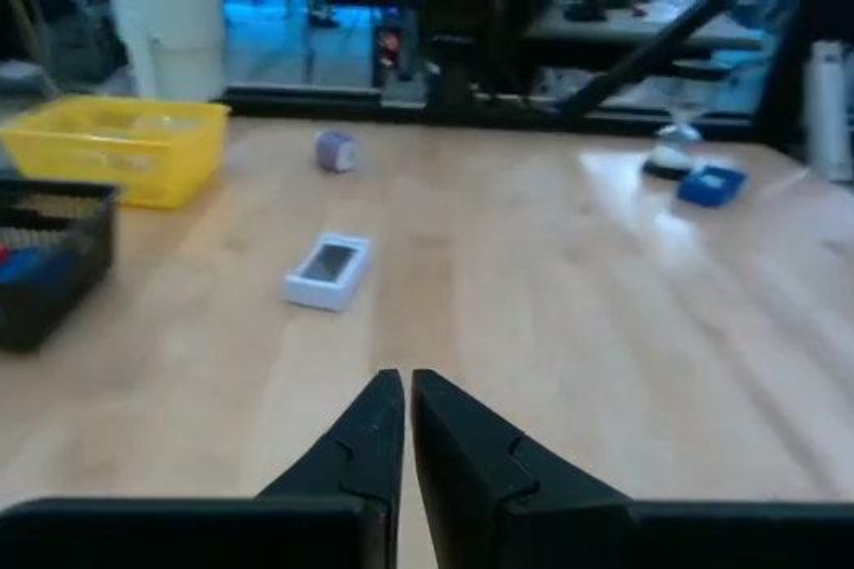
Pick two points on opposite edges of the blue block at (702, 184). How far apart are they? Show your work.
Real span ≈ 4.9 cm
Endpoints: (682, 180), (737, 191)
Apparent span = √((737 − 682)² + (191 − 180)²) = 56 px
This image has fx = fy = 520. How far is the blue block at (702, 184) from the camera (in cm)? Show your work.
Distance = focal length × real span ÷ apparent span = 520 × 4.9 ÷ 56 = 45.5 cm
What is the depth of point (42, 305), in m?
0.262
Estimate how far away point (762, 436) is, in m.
0.233
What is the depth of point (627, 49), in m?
0.823
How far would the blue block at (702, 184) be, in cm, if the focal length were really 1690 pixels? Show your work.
Distance = focal length × real span ÷ apparent span = 1690 × 4.9 ÷ 56 = 147.9 cm
